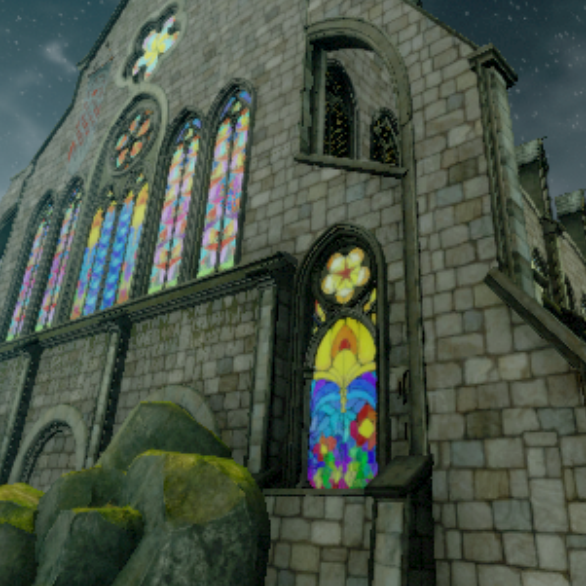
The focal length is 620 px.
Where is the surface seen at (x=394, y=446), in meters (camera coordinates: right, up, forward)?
(1.69, -2.56, 11.17)

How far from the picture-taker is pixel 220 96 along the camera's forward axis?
18823mm

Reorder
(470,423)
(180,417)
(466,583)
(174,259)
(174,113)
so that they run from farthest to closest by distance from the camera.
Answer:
(174,259) → (174,113) → (180,417) → (470,423) → (466,583)

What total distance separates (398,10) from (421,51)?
1750 millimetres

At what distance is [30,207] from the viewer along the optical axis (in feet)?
86.1

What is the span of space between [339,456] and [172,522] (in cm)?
371

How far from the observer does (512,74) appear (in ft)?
42.0

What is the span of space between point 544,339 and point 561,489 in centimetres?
213

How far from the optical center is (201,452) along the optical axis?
12.7 meters

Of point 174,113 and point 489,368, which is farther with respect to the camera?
point 174,113

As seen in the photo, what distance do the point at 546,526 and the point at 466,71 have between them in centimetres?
848

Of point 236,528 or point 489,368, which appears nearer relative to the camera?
point 236,528

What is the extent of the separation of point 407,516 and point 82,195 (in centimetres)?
1842

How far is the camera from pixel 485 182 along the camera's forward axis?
11.5 metres

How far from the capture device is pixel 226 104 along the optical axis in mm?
18863

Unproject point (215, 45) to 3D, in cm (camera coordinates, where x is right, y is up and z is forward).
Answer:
(-266, 848, 2032)

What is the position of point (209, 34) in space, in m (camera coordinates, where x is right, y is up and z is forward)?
(-2.96, 9.16, 20.94)

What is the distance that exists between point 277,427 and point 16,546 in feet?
16.8

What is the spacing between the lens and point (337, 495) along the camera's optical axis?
1093 centimetres

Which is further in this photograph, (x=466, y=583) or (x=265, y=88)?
(x=265, y=88)

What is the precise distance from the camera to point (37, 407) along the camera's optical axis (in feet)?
62.9

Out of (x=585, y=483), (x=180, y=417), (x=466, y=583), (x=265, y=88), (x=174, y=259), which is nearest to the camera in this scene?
(x=585, y=483)

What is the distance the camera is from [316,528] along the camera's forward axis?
10.9m
